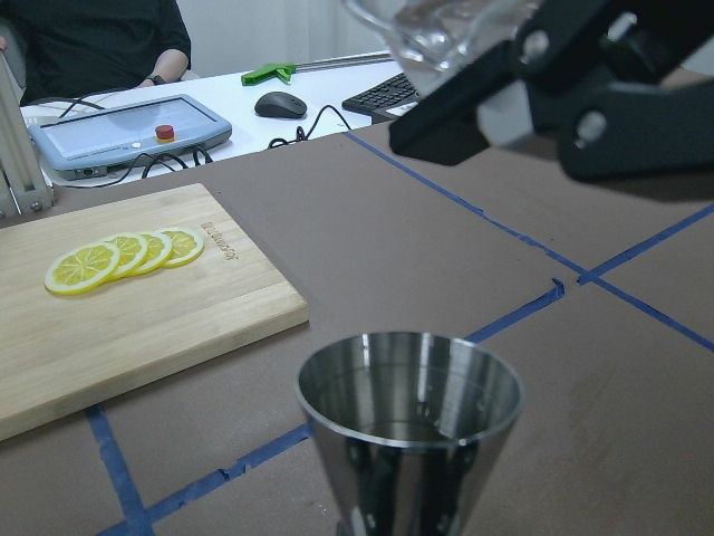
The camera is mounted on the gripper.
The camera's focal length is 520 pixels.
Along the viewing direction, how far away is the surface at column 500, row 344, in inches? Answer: Looks like 15.3 in.
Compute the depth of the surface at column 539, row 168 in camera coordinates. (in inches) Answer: Estimated at 25.5 in.
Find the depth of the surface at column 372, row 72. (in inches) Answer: That's 52.4 in.
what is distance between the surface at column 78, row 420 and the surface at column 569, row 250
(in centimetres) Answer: My estimate is 42.9 cm.
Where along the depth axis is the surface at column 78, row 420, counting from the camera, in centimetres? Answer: It's 32.2 cm away.
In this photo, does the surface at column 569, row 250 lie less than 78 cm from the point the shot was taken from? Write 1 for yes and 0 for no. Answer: 1
